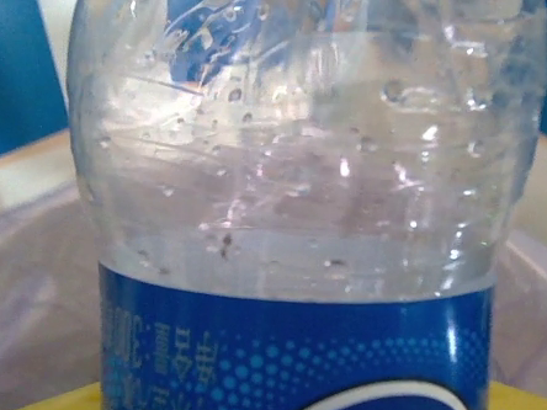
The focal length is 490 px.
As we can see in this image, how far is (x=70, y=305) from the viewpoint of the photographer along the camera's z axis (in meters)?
0.236

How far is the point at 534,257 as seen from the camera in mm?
203

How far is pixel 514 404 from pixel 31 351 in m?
0.213

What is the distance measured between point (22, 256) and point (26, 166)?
32.9cm

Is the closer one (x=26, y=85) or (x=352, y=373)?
(x=352, y=373)

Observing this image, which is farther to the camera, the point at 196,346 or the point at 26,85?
the point at 26,85

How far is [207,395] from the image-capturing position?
0.113ft

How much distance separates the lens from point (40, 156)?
492 mm

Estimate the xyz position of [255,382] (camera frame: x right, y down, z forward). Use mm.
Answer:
(-1, 13, 34)

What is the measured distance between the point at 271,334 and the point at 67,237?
0.200m

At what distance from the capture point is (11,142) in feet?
1.513

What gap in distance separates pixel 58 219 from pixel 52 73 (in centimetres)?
29.8

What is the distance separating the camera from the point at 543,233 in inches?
24.34

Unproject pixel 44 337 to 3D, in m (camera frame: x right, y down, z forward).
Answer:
(-0.108, 0.063, 0.228)

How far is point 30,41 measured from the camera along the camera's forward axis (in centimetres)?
41.9

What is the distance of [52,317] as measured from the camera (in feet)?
0.747

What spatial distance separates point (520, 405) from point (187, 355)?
0.199 feet

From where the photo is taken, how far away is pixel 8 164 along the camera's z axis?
0.471 m

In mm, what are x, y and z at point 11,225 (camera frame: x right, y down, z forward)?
(-103, 8, 190)
